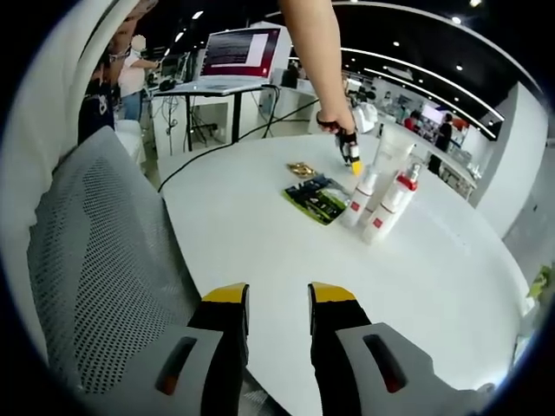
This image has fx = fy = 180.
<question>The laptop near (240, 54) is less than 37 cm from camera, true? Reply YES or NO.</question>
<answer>NO</answer>
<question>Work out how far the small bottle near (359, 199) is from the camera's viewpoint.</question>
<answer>approximately 27.4 cm</answer>
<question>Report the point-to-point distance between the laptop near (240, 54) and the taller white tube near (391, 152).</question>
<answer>approximately 64.5 cm</answer>
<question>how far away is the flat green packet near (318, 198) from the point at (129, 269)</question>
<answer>approximately 34.1 cm</answer>
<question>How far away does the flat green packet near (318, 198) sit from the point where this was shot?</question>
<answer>approximately 36.6 cm</answer>
